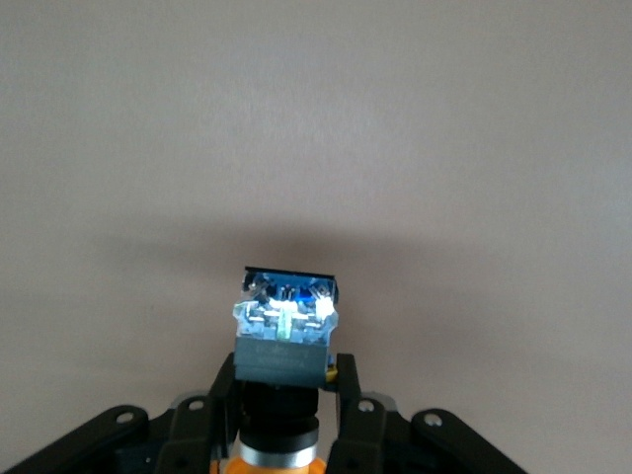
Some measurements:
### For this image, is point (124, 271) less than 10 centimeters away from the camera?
nope

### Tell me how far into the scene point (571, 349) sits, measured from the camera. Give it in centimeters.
24.6 centimeters

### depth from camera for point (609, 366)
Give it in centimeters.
24.9 centimeters

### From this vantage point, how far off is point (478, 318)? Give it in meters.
0.240 meters

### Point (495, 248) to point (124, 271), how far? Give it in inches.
8.8 inches

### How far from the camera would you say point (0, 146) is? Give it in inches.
8.4 inches

